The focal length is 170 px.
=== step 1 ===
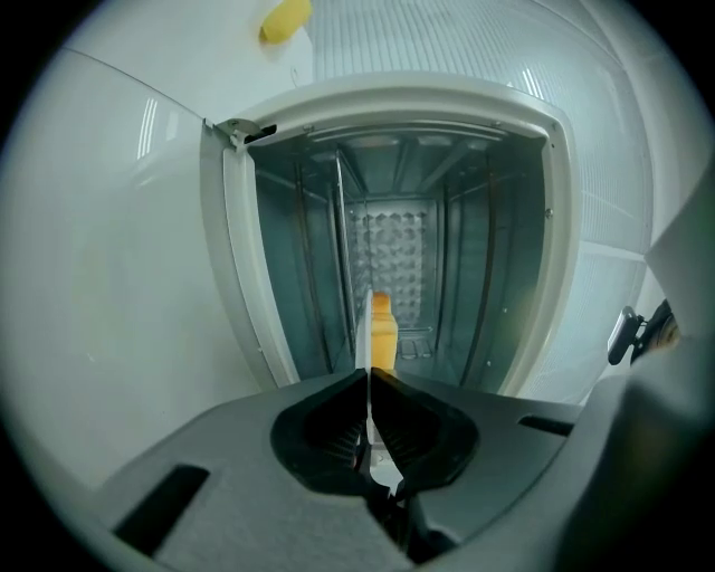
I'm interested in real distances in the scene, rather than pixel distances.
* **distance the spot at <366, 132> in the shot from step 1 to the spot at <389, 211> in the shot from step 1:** 22 centimetres
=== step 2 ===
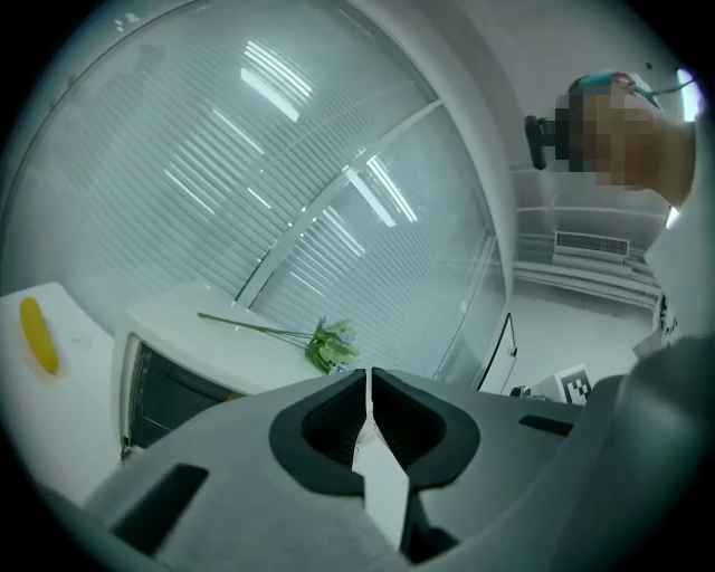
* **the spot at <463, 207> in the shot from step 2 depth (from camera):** 86 centimetres
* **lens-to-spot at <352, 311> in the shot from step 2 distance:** 58 centimetres
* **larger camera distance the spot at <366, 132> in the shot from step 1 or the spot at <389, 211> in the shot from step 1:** the spot at <389, 211> in the shot from step 1
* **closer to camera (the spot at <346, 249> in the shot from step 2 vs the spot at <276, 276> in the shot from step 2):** the spot at <276, 276> in the shot from step 2
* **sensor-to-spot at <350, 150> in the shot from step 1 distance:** 12 centimetres
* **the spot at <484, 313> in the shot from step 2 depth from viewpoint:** 126 centimetres
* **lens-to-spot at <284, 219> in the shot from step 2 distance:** 41 centimetres
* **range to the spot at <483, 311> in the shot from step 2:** 124 centimetres
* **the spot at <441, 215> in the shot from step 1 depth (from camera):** 28 centimetres
